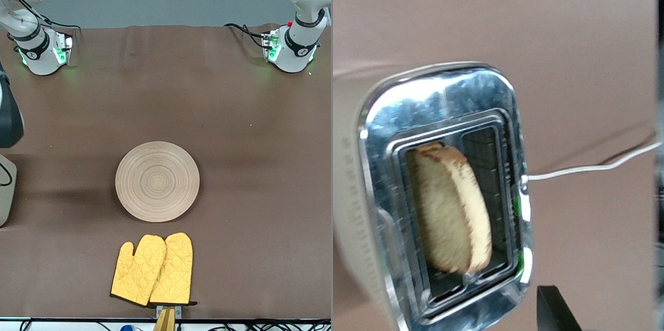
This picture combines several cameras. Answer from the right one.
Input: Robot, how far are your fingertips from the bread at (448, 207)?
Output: Estimated at 13.1 cm.
